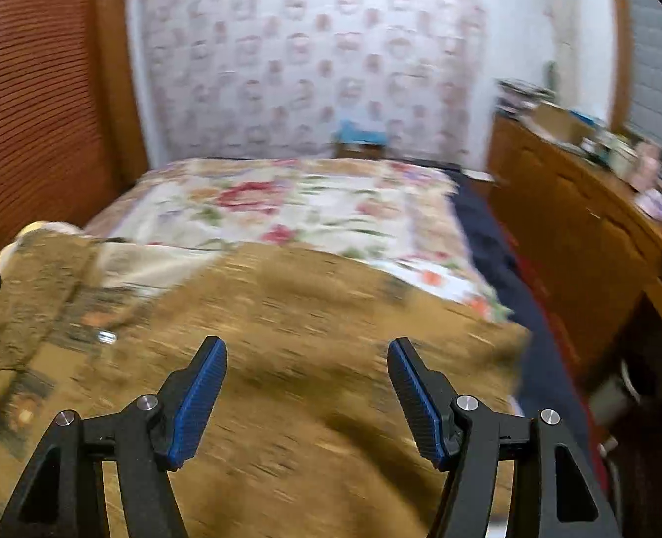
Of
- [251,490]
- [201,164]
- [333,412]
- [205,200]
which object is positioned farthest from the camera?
[201,164]

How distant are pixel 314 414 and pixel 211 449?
0.078m

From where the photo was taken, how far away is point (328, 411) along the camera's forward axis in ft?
0.638

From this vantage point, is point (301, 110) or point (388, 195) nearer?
point (388, 195)

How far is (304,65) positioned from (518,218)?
1502 millimetres

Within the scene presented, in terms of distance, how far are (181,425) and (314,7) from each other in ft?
6.412

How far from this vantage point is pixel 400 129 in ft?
5.617

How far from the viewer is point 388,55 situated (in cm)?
144.2

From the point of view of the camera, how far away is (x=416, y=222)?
88.9 centimetres

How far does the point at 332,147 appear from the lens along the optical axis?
1817 mm

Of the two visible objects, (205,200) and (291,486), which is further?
(205,200)

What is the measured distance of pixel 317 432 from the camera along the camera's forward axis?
18.7 centimetres

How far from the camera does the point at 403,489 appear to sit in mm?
152

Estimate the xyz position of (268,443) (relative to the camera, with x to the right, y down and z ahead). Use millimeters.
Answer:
(-40, 118, 180)

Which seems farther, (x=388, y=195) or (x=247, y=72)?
(x=247, y=72)

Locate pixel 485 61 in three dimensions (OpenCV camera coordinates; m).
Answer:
(0.988, -1.265, 1.386)

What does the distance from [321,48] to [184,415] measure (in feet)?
6.234

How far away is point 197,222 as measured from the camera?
887mm

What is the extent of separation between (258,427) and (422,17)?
1.981m

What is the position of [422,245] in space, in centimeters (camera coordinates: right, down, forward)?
(24.5, -6.1, 79.3)

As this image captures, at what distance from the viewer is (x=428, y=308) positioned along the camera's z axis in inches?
10.61

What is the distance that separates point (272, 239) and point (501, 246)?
65.1 centimetres

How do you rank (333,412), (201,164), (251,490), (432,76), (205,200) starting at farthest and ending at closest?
1. (432,76)
2. (201,164)
3. (205,200)
4. (333,412)
5. (251,490)
